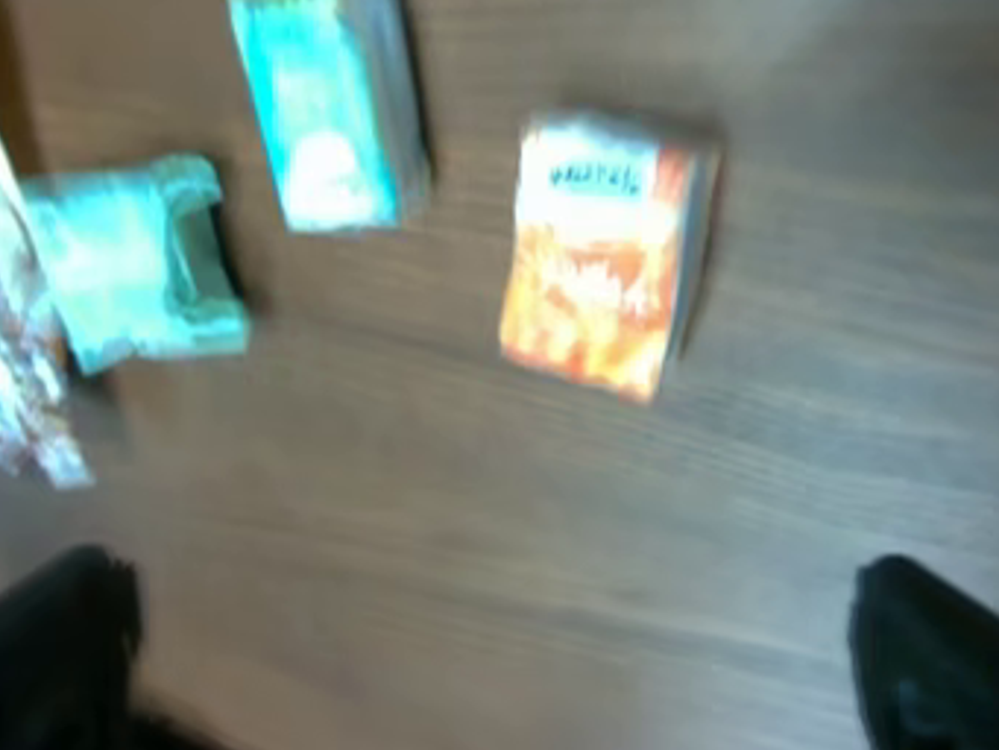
The approach depth from the fingertips to the orange packet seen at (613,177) is about 17 cm.
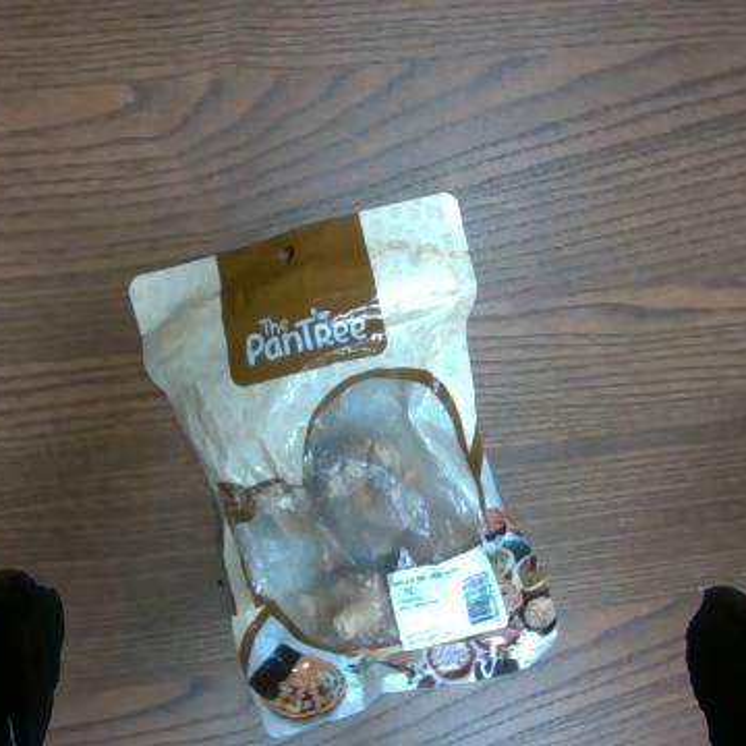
The approach depth from the fingertips to the packet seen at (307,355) is about 19 cm.
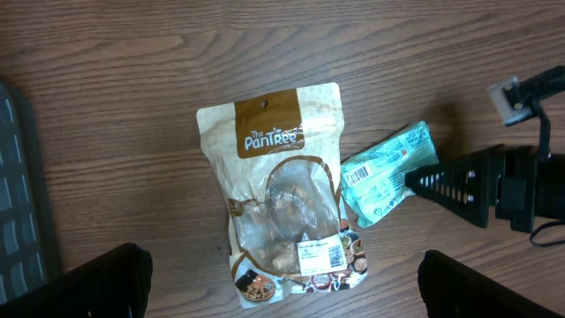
The approach depth from the fingertips to the packet seen at (269,133) is about 20 cm.
